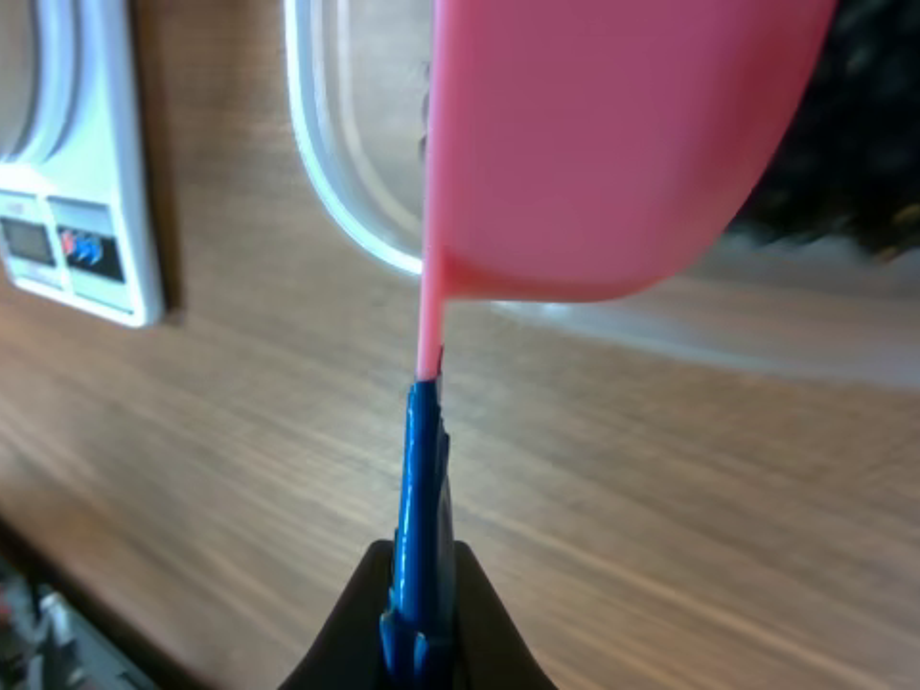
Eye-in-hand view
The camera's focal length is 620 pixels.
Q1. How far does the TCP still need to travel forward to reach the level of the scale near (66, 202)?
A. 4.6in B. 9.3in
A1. B. 9.3in

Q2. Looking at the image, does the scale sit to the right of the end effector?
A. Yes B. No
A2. B. No

